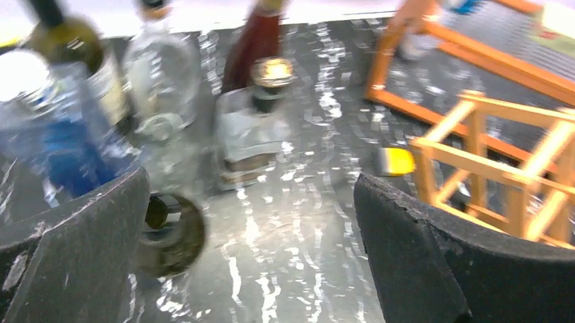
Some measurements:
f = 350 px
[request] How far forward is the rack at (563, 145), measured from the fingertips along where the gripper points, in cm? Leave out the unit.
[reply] 13.9
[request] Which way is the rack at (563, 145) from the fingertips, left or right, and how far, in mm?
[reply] 327 right
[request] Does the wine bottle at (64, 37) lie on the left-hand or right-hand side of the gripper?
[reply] left
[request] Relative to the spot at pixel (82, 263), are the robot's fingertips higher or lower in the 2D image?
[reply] higher
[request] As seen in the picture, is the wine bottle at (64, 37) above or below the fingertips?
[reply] above
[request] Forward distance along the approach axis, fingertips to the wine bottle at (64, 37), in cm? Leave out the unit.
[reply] 19.8
